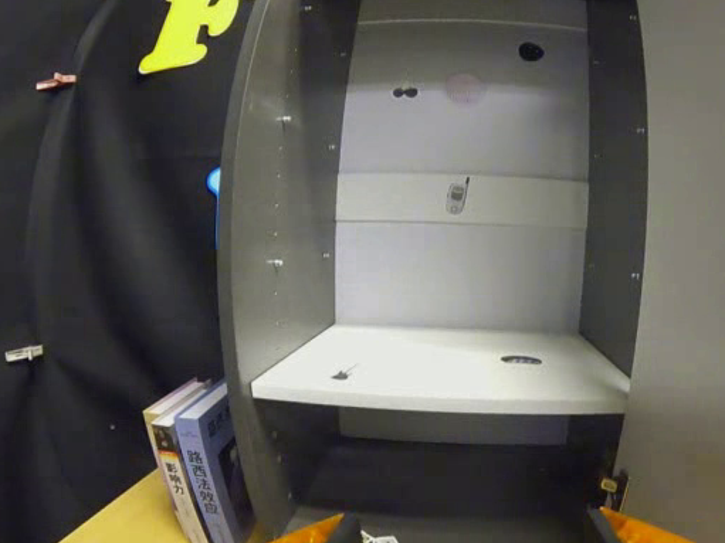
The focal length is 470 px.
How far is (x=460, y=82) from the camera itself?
58.8 cm

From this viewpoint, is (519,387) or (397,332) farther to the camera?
(397,332)

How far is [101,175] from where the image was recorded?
877 millimetres

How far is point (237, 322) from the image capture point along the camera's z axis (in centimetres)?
38.4

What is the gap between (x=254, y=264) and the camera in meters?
0.415

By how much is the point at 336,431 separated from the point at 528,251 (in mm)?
401

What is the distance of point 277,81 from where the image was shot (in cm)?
41.7

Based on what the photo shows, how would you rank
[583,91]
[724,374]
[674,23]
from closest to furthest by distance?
[724,374], [674,23], [583,91]

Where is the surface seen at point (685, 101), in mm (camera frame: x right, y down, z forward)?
(229, -156, 256)

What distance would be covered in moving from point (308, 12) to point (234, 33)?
505 mm

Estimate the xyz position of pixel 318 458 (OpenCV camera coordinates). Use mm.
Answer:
(-68, 272, 548)

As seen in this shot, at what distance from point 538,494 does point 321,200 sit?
49.2cm

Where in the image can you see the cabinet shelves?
(441, 370)

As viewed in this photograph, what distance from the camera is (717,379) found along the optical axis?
0.712ft

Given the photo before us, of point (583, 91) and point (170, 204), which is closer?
point (583, 91)

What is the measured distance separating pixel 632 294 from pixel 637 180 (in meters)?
0.131

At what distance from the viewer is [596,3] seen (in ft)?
1.567

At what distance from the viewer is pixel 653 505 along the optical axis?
26.6 cm
